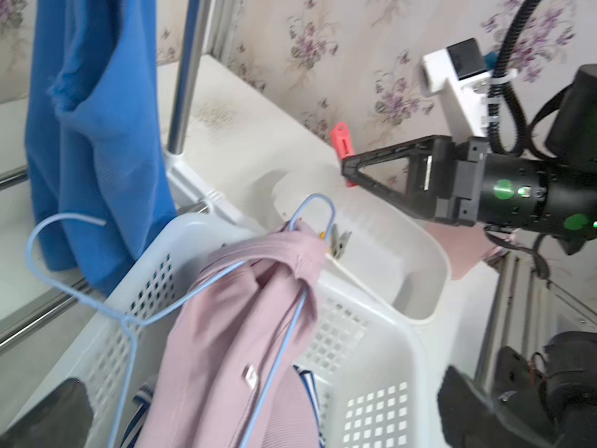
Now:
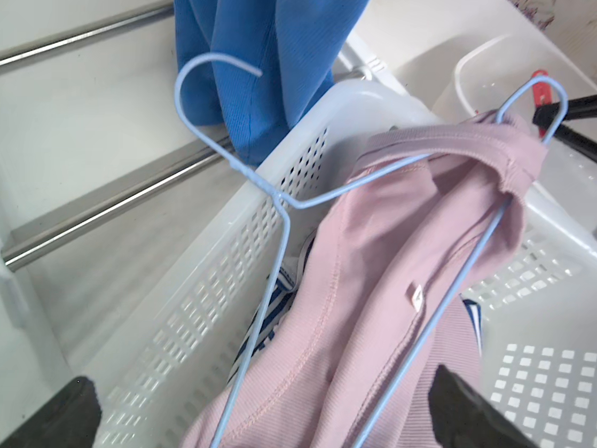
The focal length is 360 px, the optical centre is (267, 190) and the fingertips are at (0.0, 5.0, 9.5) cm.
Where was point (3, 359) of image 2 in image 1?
out of view
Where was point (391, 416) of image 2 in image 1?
out of view
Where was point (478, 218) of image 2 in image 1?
[291, 301]
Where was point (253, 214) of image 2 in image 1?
[106, 339]
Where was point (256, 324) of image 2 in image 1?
[116, 443]
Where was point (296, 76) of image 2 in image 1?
[127, 222]
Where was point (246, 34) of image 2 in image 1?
[89, 194]
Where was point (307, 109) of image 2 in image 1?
[147, 243]
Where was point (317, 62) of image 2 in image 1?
[138, 214]
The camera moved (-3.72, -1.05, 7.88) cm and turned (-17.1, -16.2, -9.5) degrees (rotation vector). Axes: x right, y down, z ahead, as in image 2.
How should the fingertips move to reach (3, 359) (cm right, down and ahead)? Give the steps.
In image 1: out of view, so can't triangulate
Depth ≈ 21.2 cm
Right of the camera ≈ -15.6 cm
Down from the camera ≈ 9.4 cm
From the fingertips = (right, down, depth) − fingertips = (-15.6, 9.4, 21.2) − (0.0, 5.0, 9.5) = (-15.6, 4.4, 11.7) cm
Between the fingers? no
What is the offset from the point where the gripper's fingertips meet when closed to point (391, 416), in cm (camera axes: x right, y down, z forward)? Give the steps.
In image 1: out of view, so can't triangulate
Depth ≈ 18.9 cm
Right of the camera ≈ 6.5 cm
Down from the camera ≈ 11.1 cm
From the fingertips = (right, down, depth) − fingertips = (6.5, 11.1, 18.9) − (0.0, 5.0, 9.5) = (6.5, 6.1, 9.4) cm
Between the fingers? no
